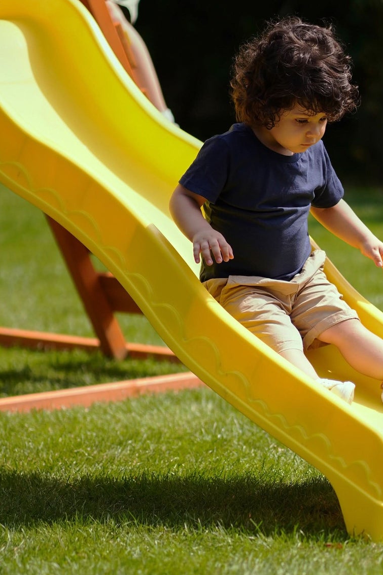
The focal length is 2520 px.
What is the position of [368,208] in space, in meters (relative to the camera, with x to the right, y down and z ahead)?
(1.50, -0.67, 21.46)

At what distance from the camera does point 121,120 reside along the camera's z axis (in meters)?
9.38

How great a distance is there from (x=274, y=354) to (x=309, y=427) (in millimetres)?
315

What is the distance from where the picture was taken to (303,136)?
738 centimetres

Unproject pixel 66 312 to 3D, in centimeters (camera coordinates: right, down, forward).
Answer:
(-71, 14, 1438)

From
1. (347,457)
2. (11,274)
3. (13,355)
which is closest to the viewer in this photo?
(347,457)

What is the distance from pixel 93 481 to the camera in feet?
25.0

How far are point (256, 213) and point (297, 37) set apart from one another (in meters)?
0.57

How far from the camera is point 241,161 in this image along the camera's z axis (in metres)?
7.48

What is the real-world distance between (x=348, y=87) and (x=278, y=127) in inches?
9.8

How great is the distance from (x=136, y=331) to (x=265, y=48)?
6.19 metres

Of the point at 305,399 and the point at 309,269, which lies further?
the point at 309,269

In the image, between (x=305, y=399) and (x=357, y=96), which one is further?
(x=357, y=96)

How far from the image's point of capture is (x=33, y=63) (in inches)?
372

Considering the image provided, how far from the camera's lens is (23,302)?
49.1 feet

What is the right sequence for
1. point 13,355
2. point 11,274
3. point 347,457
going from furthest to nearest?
point 11,274 > point 13,355 > point 347,457

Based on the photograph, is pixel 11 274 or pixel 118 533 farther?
pixel 11 274

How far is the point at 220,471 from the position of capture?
25.6ft

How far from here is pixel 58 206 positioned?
25.5 feet

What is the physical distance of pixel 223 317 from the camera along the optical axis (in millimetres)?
6984

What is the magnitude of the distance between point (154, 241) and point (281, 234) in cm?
49

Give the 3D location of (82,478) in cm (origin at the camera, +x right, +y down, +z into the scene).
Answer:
(-33, 58, 770)

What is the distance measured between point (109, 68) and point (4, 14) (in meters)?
0.74
